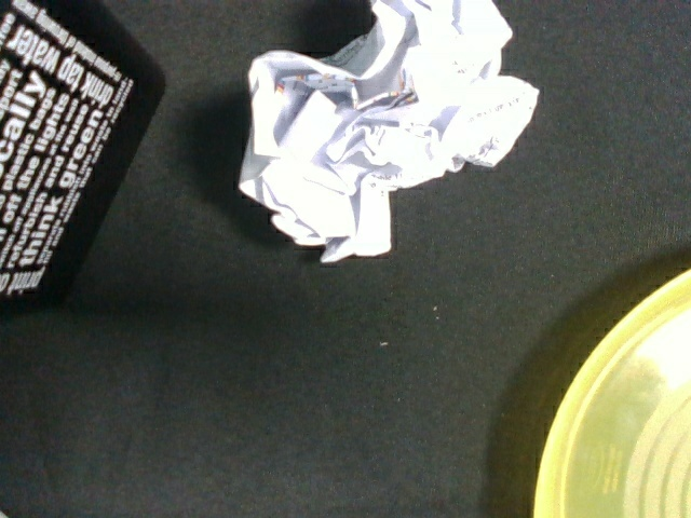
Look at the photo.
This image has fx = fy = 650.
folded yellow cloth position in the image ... folded yellow cloth not visible
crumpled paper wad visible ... YES
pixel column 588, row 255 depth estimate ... 9.0 inches
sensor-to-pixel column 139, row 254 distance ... 9.1 inches
